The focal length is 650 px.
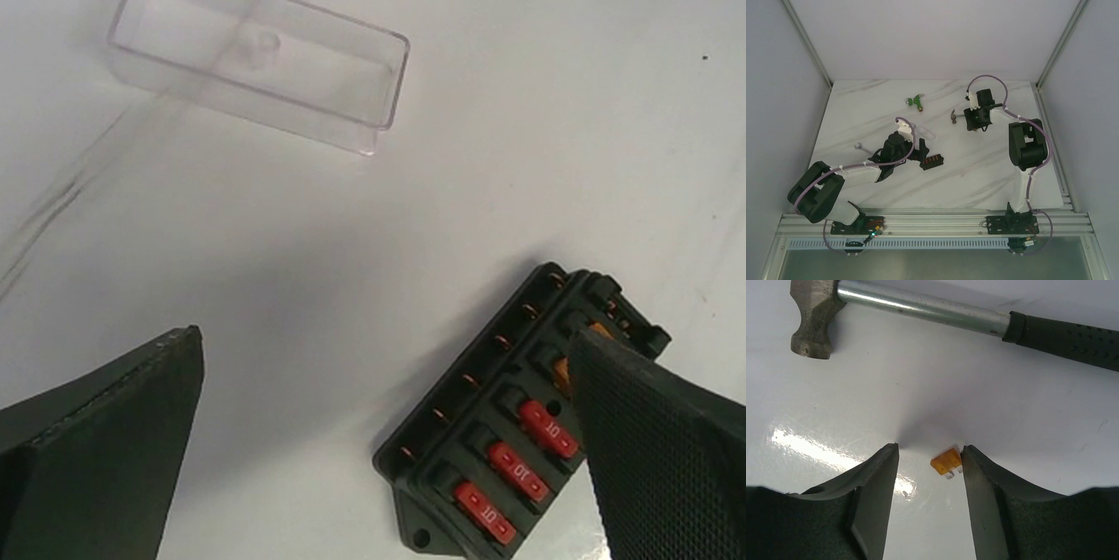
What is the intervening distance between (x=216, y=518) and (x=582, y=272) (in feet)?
0.452

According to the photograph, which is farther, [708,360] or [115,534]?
[708,360]

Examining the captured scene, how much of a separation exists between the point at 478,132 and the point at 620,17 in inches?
3.55

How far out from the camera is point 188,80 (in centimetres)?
21.7

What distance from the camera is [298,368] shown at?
0.208m

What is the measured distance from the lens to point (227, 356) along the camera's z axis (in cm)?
20.4

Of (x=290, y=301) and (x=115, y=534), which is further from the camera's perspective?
(x=290, y=301)

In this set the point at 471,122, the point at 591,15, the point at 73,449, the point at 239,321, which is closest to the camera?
the point at 73,449

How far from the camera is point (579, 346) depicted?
13.9 centimetres

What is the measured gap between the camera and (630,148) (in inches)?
9.98

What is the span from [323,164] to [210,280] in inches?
2.17

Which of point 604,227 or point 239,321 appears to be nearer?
point 239,321

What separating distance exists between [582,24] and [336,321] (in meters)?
0.162

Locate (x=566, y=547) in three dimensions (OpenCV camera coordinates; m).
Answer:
(0.064, 0.089, 0.216)

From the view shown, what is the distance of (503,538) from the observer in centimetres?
17.7

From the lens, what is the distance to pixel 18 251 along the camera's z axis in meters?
0.197

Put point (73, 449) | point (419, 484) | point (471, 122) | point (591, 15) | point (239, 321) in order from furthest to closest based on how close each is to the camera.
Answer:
point (591, 15), point (471, 122), point (239, 321), point (419, 484), point (73, 449)

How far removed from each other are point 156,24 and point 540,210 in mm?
151

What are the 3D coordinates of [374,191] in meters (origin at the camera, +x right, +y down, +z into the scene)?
(0.001, -0.031, 0.225)

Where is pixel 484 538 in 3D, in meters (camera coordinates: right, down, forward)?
(0.031, 0.073, 0.184)

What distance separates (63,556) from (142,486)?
26mm

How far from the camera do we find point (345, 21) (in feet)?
0.774

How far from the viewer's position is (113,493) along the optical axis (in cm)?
10.2
